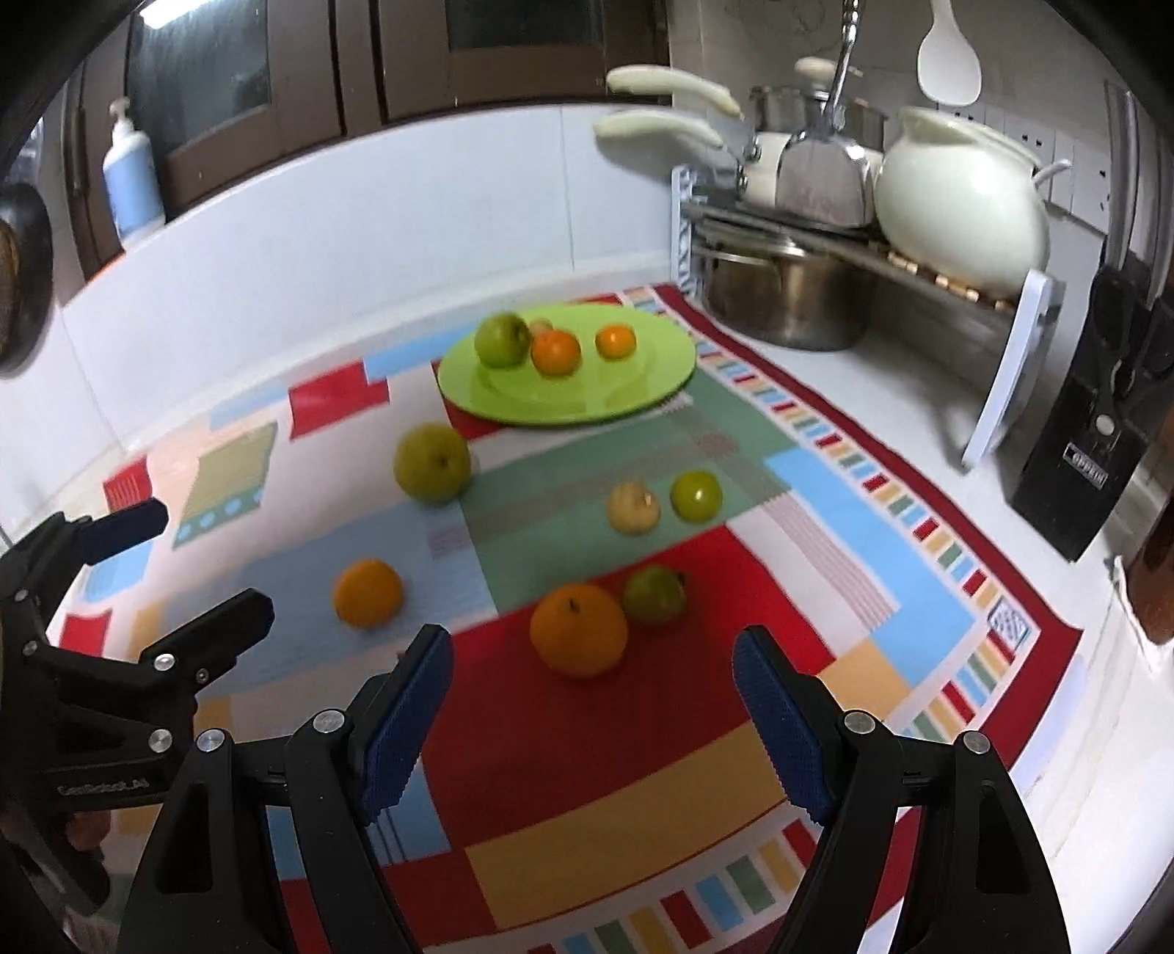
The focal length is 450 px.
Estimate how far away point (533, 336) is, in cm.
39.2
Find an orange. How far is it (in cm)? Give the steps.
Position in the image: (577, 624)
Edge pixels: (529, 631), (627, 631)
Size in the image = 627 - 529 = 98 px
Real size ≈ 4.0 cm
Depth = focal length · real size / size in the image = 450 · 4.0 / 98 = 18.4 cm
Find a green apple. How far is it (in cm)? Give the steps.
Position in the image: (434, 461)
Edge pixels: (415, 499), (451, 427)
Size in the image = √((451 - 415)² + (499 - 427)²) = 80 px
Real size ≈ 4.8 cm
Depth = focal length · real size / size in the image = 450 · 4.8 / 80 = 27.0 cm
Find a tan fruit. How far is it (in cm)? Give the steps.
Position in the image: (633, 511)
Edge pixels: (629, 481), (637, 534)
Size in the image = √((637 - 629)² + (534 - 481)²) = 54 px
Real size ≈ 2.8 cm
Depth = focal length · real size / size in the image = 450 · 2.8 / 54 = 23.3 cm
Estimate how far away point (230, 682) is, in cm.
18.0
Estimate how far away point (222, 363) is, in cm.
33.8
